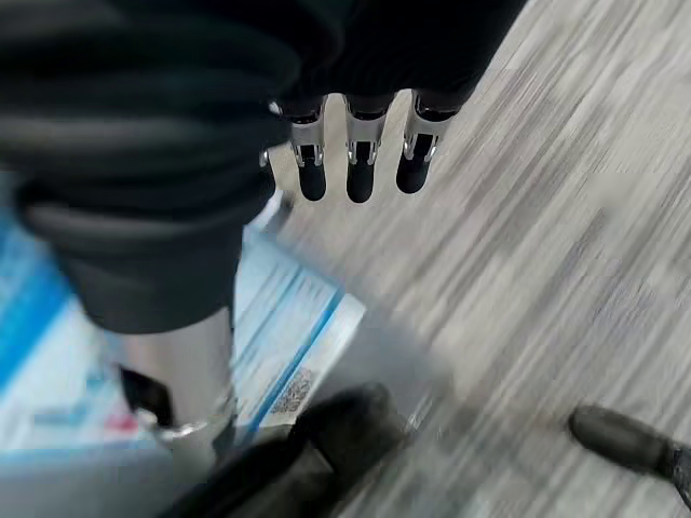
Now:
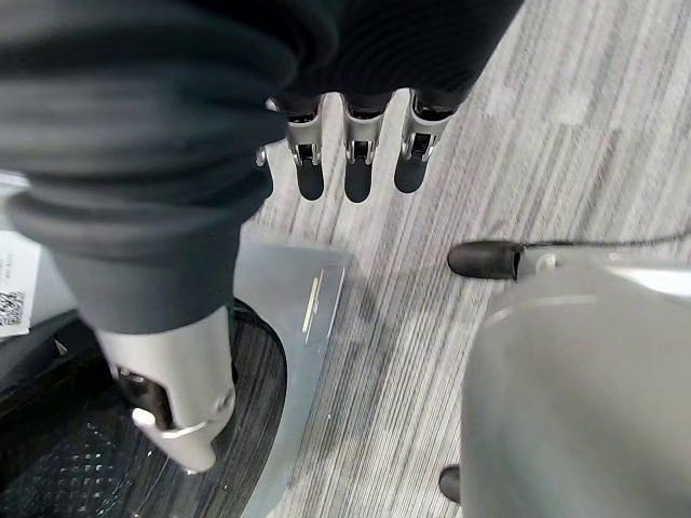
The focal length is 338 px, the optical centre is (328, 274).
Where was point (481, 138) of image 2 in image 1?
[638, 305]
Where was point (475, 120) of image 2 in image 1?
[636, 284]
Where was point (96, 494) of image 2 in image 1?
out of view
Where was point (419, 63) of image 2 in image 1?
on the gripper
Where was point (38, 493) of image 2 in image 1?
out of view
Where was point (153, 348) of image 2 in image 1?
on the gripper
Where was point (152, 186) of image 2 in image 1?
on the gripper
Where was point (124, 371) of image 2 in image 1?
on the gripper
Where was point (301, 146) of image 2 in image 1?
on the gripper
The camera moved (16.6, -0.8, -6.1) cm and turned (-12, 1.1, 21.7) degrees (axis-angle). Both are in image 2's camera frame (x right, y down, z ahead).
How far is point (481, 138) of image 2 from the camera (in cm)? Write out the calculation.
Match in image 1: (638, 305)
Lens distortion: small
Without the rotation = (638, 305) rotated by (12, -1.1, -21.7) degrees = (614, 117)
Parallax in x = 614 - 481 = 133 px
Pixels from centre = 614 - 328 = 286 px
Depth = (focal length * move right - pixels from centre * move ahead) / parallax = (338 * 16.6 - 286 * (-6.1)) / 133 = (5610.8 - (-1744.6)) / 133 = 7355.4 / 133 = 55.3 cm
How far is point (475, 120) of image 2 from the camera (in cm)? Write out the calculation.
Match in image 1: (636, 284)
Lens distortion: small
Without the rotation = (636, 284) rotated by (12, -1.1, -21.7) degrees = (608, 96)
Parallax in x = 608 - 475 = 133 px
Pixels from centre = 608 - 328 = 280 px
Depth = (focal length * move right - pixels from centre * move ahead) / parallax = (338 * 16.6 - 280 * (-6.1)) / 133 = (5610.8 - (-1708)) / 133 = 7318.8 / 133 = 55.0 cm
